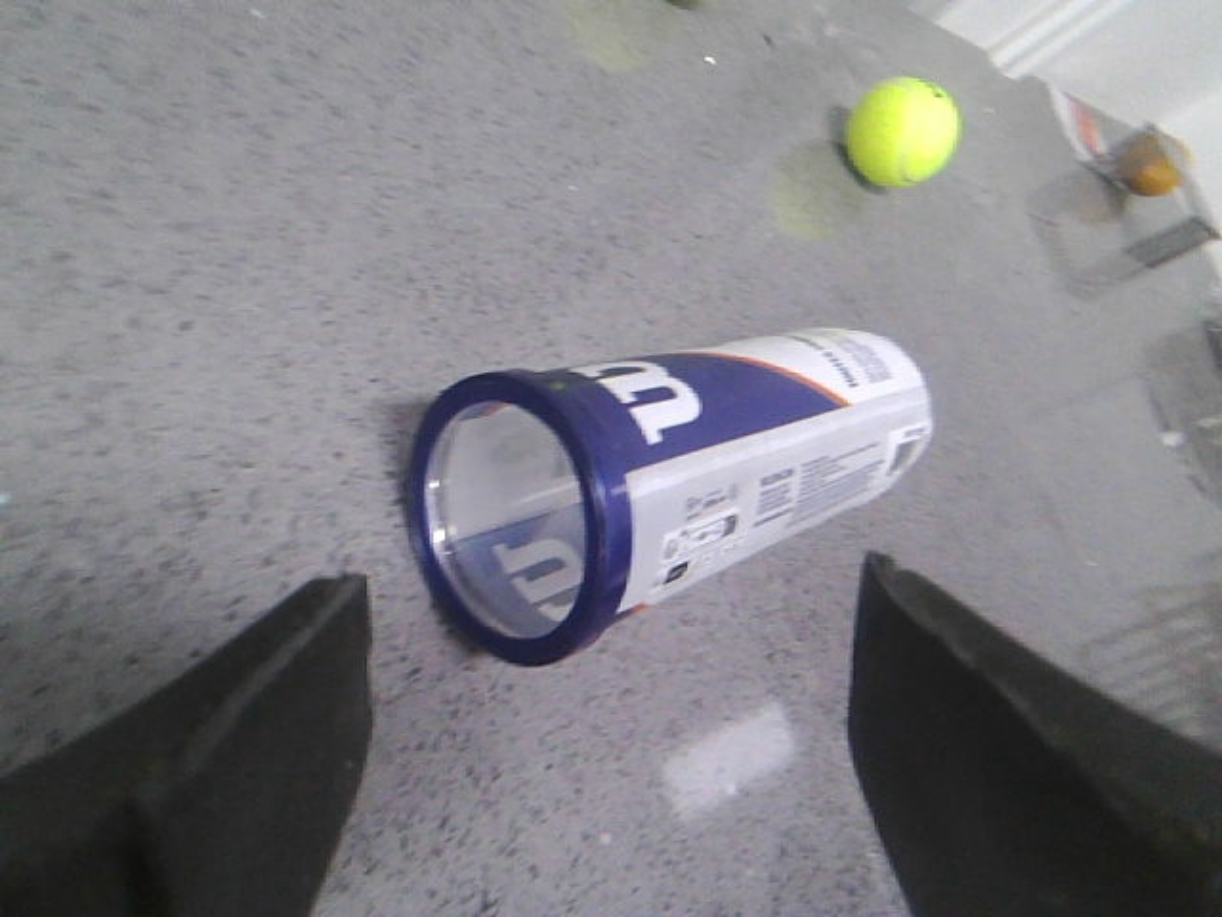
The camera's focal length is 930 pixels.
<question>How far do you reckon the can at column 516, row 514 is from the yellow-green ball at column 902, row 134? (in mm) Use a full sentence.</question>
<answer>Going straight from the can at column 516, row 514 to the yellow-green ball at column 902, row 134 covers 390 millimetres.</answer>
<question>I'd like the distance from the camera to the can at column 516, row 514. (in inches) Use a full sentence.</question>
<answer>The can at column 516, row 514 sits 11.9 inches from the camera.</answer>
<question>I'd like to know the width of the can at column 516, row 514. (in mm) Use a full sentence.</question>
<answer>The estimated width of the can at column 516, row 514 is 69 millimetres.</answer>
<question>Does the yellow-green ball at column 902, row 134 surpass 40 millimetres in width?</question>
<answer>yes</answer>
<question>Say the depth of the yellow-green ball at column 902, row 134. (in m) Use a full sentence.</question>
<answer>From the viewpoint of this photo, the yellow-green ball at column 902, row 134 is 0.566 metres away.</answer>
